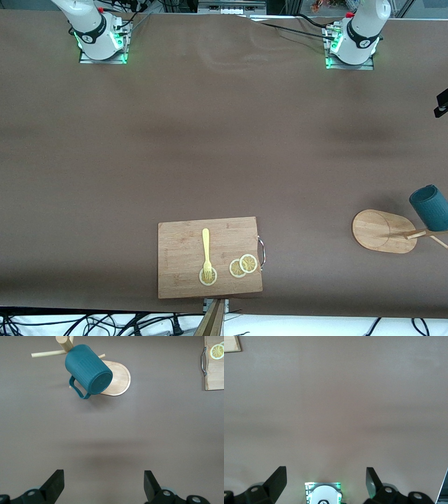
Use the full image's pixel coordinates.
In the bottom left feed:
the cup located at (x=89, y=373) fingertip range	22.0 centimeters.
